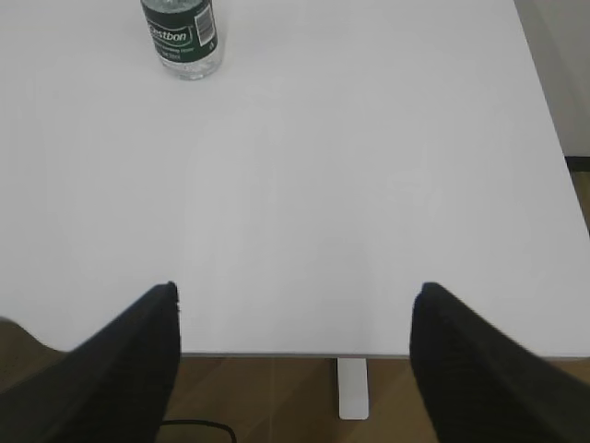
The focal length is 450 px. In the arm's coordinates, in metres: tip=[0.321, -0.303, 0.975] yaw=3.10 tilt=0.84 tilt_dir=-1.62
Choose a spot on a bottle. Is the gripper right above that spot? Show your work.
Bottle: pixel (182, 29)
Where the gripper would land: (286, 394)
Offset right in the picture ≈ -0.092 m
Offset up in the picture ≈ 0.287 m
Picture right, in the arm's axes = (cos(yaw), sin(yaw)) = (cos(3.10), sin(3.10)) = (-0.999, 0.042)
Picture up, in the arm's axes = (-sin(yaw), cos(yaw)) = (-0.042, -0.999)
Move = offset right × picture right + offset up × picture up = -0.092 × (-0.999, 0.042) + 0.287 × (-0.042, -0.999) = (0.080, -0.291) m
New position = tip + move = (0.321, -0.303) + (0.080, -0.291) = (0.401, -0.594) m
Distance to move = √(0.080² + (-0.291)²) = 0.302 m
Lined up (within 0.02 m)? 0.302 ≥ 0.02, so no
